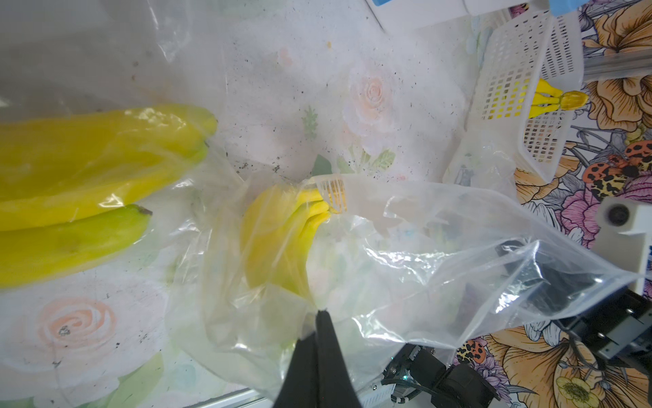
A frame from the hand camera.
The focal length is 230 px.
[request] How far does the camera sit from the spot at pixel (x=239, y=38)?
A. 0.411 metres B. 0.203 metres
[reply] B
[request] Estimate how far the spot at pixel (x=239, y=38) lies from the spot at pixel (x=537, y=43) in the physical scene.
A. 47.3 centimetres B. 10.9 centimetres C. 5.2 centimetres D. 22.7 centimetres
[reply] A
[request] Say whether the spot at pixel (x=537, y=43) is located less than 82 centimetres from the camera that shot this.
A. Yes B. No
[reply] A
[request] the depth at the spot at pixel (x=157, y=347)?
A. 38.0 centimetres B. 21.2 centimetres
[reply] B
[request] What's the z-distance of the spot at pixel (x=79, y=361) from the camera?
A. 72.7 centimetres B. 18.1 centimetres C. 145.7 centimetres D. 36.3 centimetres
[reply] B
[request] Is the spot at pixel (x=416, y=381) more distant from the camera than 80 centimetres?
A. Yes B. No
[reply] B
